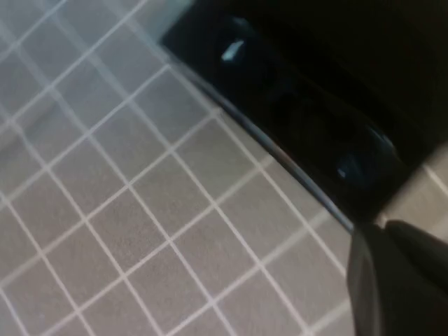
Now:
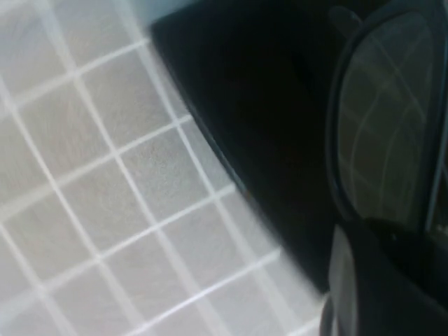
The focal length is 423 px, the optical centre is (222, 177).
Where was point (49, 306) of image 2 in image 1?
[130, 293]
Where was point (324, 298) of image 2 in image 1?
hidden
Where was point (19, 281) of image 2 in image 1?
[104, 273]
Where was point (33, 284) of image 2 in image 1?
[115, 274]
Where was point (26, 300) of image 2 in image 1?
[111, 290]
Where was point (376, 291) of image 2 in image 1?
on the gripper
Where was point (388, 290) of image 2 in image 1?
on the gripper
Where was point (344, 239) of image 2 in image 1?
on the gripper
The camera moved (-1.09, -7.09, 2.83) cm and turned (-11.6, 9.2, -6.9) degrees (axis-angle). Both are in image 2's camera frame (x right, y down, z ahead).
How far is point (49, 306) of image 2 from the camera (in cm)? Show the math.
Same point in image 1: (130, 293)
Lens distortion: small
Corrected for the turn = (130, 293) rotated by (11.6, -9.2, 6.9) degrees = (51, 192)
Disparity in y = 192 - 306 = -114 px
Pixels from centre = 192 - 177 = 15 px
Depth = (focal length * move down - pixels from centre * move ahead) / disparity = (423 * (-7.09) - 15 * 2.83) / (-114) = (-2999.07 - 42.45) / (-114) = -3041.52 / (-114) = 26.7 cm
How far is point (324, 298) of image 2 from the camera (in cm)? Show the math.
Same point in image 1: hidden, so can't triangulate
Depth: about 26.8 cm
